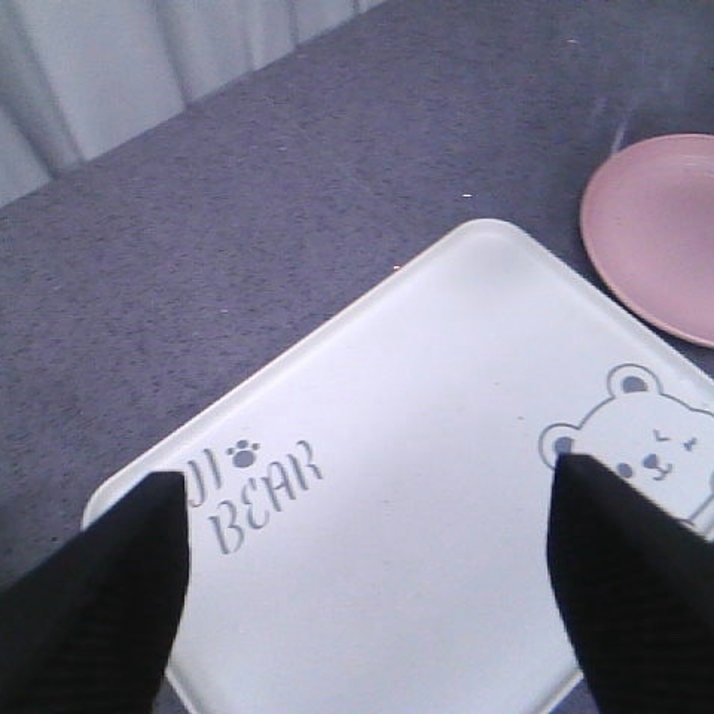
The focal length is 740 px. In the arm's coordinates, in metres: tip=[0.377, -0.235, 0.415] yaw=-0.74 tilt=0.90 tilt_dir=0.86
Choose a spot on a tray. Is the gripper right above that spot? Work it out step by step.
Tray: pixel (412, 446)
Going straight down, the gripper lands at: (366, 685)
Error right in the image ≈ 0.030 m
Error up in the image ≈ 0.135 m
Image right, in the arm's axes = (cos(yaw), sin(yaw)) = (cos(-0.74), sin(-0.74)) = (0.738, -0.674)
Image up, in the arm's axes = (-sin(yaw), cos(yaw)) = (0.674, 0.738)
Move = error right * image right + error up * image up = 0.030 * (0.738, -0.674) + 0.135 * (0.674, 0.738) = (0.113, 0.079) m
New position = tip + move = (0.377, -0.235) + (0.113, 0.079) = (0.490, -0.156) m
Length of the move = sqrt(0.113^2 + 0.079^2) = 0.138 m
Lined up (within 0.02 m)? 0.138 >= 0.02, so no
